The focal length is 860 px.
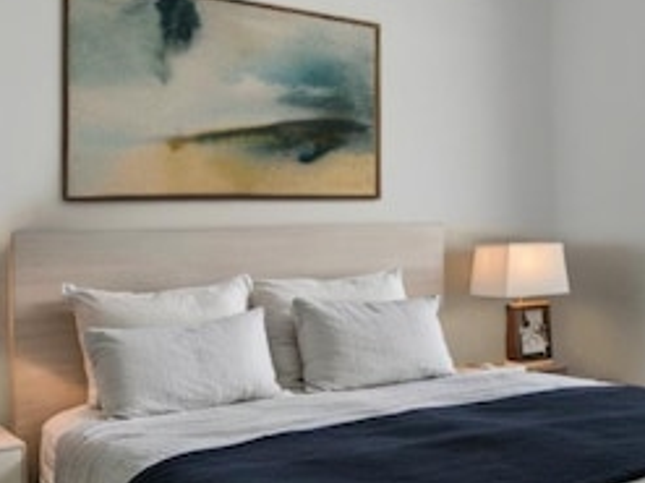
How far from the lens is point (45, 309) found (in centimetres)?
338

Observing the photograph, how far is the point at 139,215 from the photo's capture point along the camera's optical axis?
367 centimetres

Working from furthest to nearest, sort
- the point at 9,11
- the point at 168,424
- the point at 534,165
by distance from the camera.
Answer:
the point at 534,165 → the point at 9,11 → the point at 168,424

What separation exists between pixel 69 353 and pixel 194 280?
520mm

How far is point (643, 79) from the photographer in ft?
13.3

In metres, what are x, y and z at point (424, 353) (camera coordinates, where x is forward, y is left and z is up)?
(3.42, -0.41, -0.45)

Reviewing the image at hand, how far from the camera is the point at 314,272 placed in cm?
385

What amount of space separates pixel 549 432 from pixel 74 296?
181cm

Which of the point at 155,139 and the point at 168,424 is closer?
the point at 168,424

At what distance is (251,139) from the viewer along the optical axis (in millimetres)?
3834

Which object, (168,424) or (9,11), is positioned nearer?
(168,424)

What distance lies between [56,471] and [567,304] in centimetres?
266

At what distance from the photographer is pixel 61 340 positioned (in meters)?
3.40

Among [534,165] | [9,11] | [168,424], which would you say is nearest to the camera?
[168,424]

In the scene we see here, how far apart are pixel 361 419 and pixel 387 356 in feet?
2.26

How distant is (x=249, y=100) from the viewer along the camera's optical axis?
3830 millimetres

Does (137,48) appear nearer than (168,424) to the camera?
No

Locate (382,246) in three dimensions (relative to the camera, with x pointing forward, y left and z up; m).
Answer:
(4.01, -0.29, -0.03)

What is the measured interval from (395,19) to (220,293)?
5.46 feet

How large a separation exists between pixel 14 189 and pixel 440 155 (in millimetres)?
1878

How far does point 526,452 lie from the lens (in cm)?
212

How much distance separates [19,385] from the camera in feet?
10.9

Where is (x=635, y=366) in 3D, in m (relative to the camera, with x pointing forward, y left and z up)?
(4.08, -1.56, -0.63)
